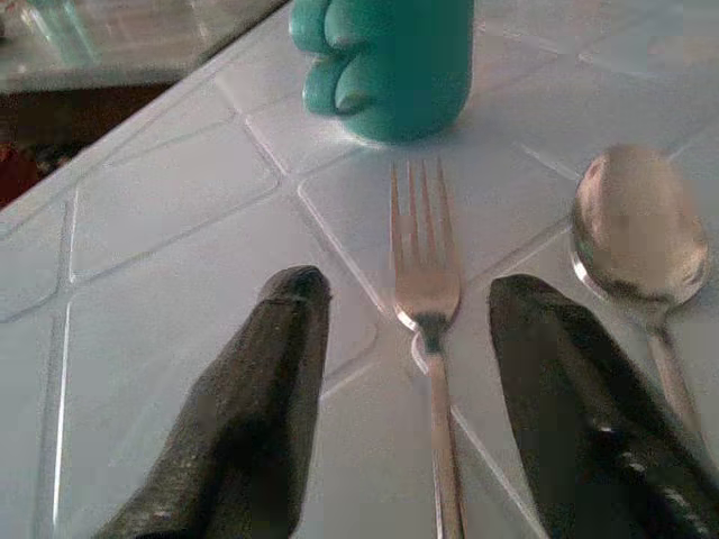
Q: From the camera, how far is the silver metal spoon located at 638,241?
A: 13.9 cm
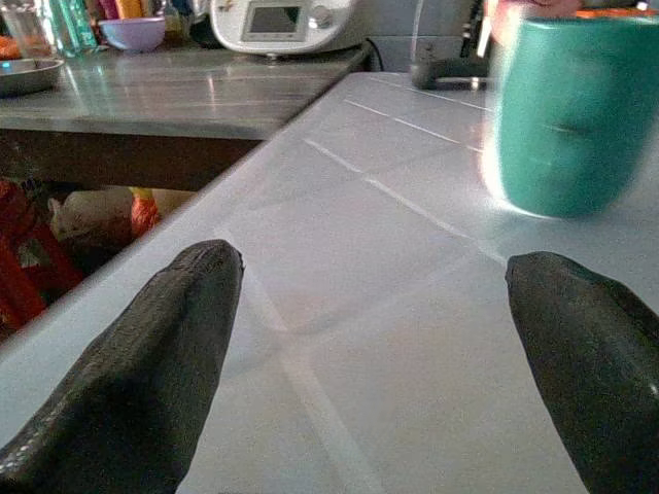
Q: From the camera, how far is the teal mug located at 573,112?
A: 18.3 cm
